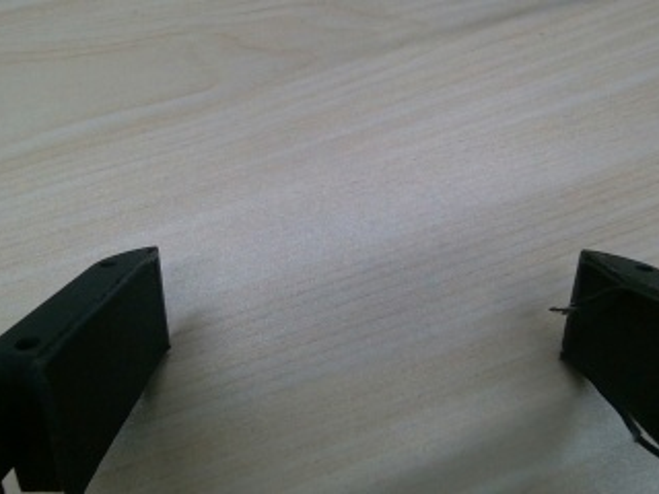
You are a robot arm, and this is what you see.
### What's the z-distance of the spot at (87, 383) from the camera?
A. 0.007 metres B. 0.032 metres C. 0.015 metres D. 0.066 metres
D.

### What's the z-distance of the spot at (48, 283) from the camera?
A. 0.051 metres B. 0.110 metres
B.

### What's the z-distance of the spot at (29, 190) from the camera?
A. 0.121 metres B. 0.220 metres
A.

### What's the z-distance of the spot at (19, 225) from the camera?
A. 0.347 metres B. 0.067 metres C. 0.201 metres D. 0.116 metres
D.

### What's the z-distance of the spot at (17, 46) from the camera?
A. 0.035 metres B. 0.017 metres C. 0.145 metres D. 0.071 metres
C.

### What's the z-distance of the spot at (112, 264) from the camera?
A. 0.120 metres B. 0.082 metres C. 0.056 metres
B.

